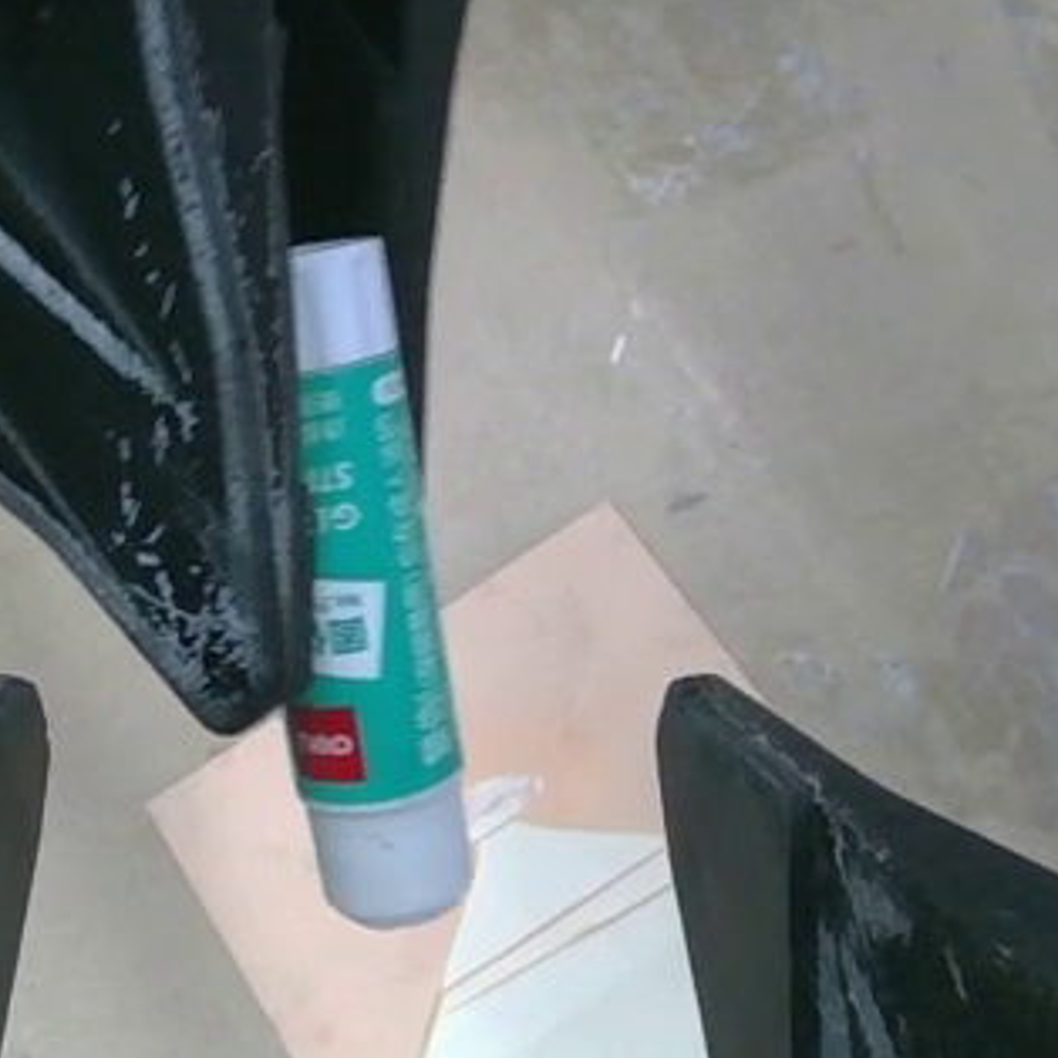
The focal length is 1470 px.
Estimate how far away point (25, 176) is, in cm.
14.5
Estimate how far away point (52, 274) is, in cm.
14.5
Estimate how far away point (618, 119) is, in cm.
46.9
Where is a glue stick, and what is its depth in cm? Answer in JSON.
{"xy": [375, 716], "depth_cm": 15.7}
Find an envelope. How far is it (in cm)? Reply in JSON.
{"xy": [493, 1049], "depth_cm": 38.6}
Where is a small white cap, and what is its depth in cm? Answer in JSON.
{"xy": [395, 850], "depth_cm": 16.2}
